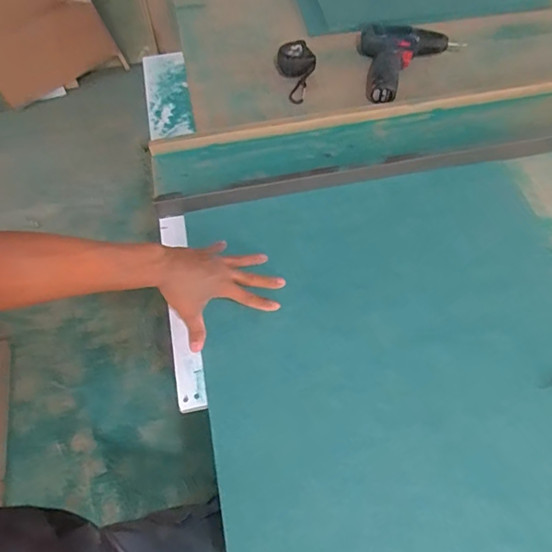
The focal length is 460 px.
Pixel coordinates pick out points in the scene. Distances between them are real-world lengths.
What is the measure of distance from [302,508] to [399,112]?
639 mm

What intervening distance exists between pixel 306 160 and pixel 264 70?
0.25 m

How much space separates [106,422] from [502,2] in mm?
1461

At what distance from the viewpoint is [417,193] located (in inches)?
28.51

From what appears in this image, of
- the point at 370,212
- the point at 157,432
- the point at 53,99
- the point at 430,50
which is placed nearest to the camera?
the point at 370,212

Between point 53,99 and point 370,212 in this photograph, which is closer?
point 370,212

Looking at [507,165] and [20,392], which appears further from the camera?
[20,392]

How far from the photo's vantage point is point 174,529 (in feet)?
2.01

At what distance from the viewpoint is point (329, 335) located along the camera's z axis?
0.64 metres

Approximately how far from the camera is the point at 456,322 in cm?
62.6

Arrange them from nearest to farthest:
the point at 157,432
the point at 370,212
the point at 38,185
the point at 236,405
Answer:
1. the point at 236,405
2. the point at 370,212
3. the point at 157,432
4. the point at 38,185

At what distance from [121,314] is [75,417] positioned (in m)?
0.35

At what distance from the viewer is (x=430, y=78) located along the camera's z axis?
0.88 m

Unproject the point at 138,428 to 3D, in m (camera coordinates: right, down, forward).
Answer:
(-0.405, 0.450, 1.346)

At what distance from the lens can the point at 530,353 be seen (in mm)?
606

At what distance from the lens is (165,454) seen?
4.335ft

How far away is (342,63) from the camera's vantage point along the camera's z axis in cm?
89.9

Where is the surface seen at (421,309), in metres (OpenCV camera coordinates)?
(0.204, 0.047, 0.638)

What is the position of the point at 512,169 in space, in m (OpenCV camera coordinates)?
(0.391, -0.177, 0.756)

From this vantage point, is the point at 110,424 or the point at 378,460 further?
the point at 110,424

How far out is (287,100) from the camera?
0.85 meters

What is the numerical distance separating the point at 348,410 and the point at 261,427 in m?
0.11

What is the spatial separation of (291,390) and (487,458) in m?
0.25
